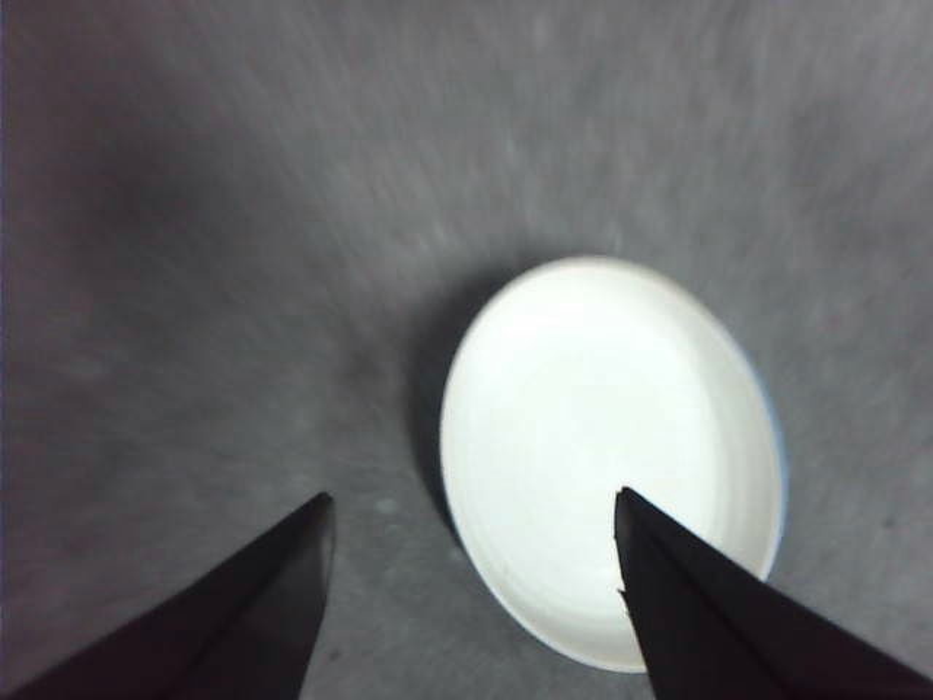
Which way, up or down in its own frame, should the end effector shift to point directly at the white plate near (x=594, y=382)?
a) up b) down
b) down
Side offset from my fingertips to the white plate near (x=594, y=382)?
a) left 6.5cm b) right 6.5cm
b) right 6.5cm
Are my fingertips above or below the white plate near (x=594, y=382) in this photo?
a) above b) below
b) below
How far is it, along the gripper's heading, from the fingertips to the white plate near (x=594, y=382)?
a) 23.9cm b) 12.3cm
a) 23.9cm
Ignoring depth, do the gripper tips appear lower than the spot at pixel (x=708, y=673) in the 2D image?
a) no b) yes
a) no
